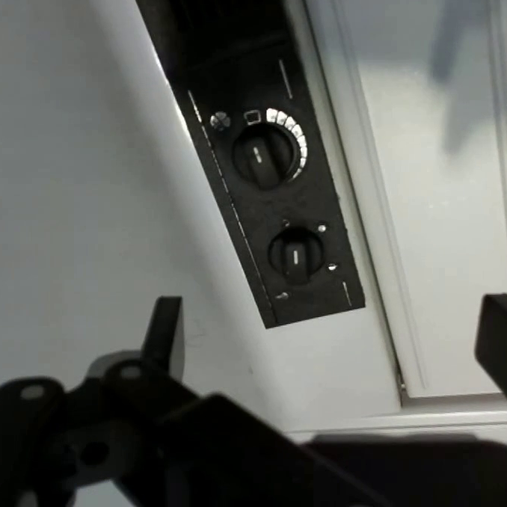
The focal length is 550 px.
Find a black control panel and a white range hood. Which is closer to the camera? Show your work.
Black control panel: pixel (274, 207), depth ≈ 23.8 cm
White range hood: pixel (13, 179), depth ≈ 17.5 cm
Compare the depths: 17.5 < 23.8
Answer: white range hood
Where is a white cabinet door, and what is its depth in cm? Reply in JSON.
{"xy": [446, 229], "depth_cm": 24.4}
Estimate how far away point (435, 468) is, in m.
0.09
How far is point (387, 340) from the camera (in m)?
0.28
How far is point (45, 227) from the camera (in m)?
0.18
